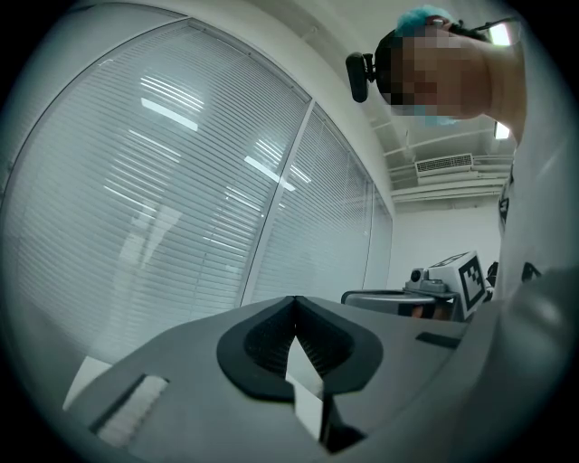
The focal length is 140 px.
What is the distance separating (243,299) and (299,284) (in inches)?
11.54

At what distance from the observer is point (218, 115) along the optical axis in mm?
395

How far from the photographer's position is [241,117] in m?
0.456

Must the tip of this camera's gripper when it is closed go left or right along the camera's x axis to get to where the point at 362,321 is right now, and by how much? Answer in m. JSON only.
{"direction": "right", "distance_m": 0.029}

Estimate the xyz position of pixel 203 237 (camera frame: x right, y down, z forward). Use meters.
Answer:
(-0.276, 0.021, 0.389)

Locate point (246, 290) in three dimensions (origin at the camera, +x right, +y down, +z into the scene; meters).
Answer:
(-0.157, 0.215, 0.454)

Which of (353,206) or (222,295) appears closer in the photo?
(222,295)

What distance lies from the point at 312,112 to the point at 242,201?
2.761 ft

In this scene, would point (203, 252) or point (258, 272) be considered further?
point (258, 272)

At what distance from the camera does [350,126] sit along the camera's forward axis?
1101 mm

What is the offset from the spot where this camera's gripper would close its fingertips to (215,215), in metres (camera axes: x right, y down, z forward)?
(-0.253, -0.103, 0.305)

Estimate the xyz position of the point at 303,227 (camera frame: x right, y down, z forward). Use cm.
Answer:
(6.4, -1.7, 66.7)

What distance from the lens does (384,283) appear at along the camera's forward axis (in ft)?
5.241

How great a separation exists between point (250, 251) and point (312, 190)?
46.4 cm

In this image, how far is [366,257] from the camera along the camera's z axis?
1176mm

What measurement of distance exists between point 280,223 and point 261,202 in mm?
123

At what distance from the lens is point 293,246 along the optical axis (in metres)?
0.625

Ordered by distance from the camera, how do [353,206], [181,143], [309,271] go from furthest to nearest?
1. [353,206]
2. [309,271]
3. [181,143]

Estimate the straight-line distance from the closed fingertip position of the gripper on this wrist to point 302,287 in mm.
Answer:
595

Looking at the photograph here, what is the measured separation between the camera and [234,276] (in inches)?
17.84

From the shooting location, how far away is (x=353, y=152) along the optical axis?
3.601 feet

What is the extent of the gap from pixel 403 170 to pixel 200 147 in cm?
275.5

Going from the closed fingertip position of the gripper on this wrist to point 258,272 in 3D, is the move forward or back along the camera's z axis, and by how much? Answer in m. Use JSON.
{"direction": "forward", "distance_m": 0.375}

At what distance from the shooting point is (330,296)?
2.634 ft

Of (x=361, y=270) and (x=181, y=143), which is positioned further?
(x=361, y=270)

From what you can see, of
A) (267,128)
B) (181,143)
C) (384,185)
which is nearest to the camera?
(181,143)

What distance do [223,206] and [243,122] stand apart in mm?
374
